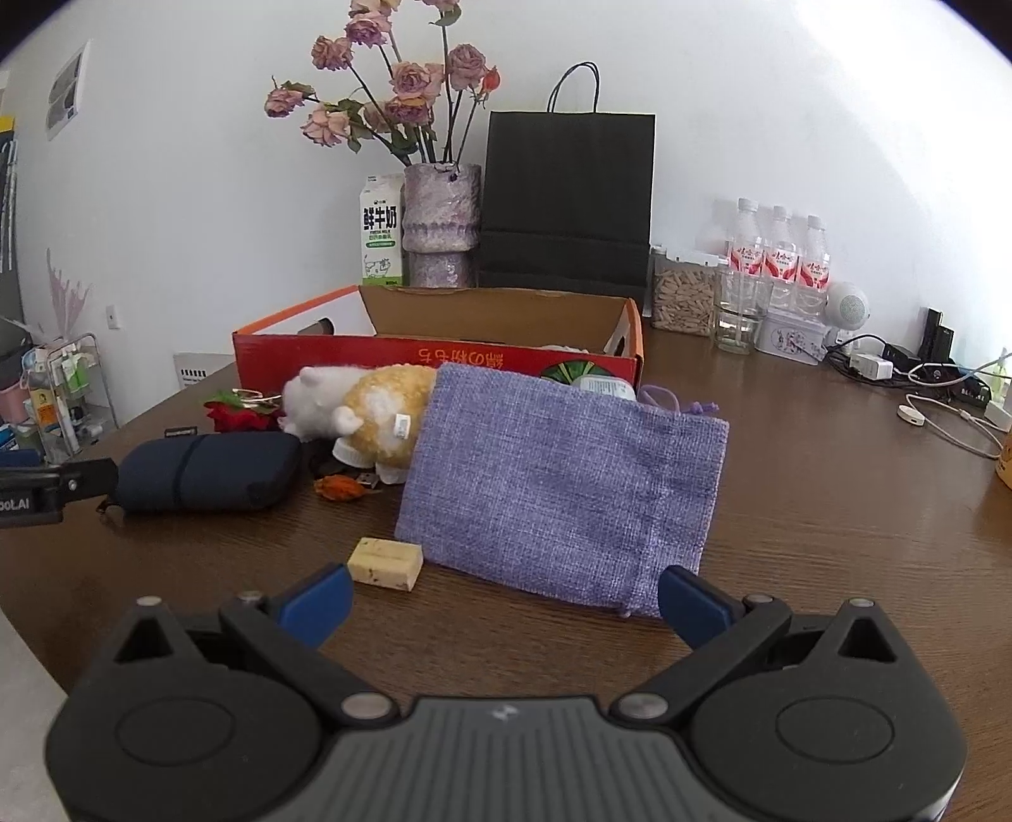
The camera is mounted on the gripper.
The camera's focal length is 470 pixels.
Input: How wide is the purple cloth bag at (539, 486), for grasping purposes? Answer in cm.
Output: Somewhere near 9.5cm.
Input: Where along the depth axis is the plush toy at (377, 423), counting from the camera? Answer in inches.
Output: Maybe 9.2in.
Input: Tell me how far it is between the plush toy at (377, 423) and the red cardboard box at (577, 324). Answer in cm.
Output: About 34.0cm.
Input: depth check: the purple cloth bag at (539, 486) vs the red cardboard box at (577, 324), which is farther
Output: It would be the red cardboard box.
